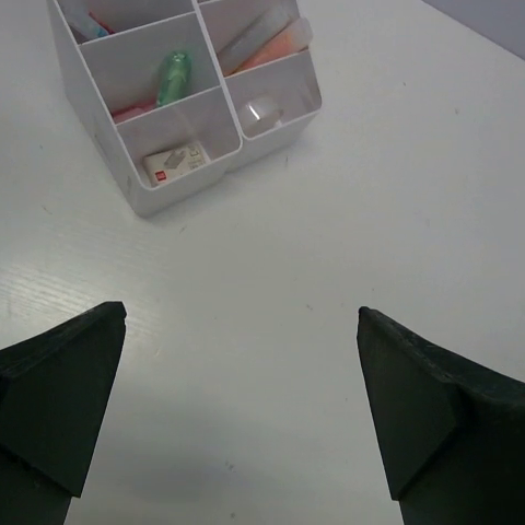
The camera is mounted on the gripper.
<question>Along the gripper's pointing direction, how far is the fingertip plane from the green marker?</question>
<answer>Something like 266mm.</answer>
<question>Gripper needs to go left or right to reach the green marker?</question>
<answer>Going by the photo, left.</answer>
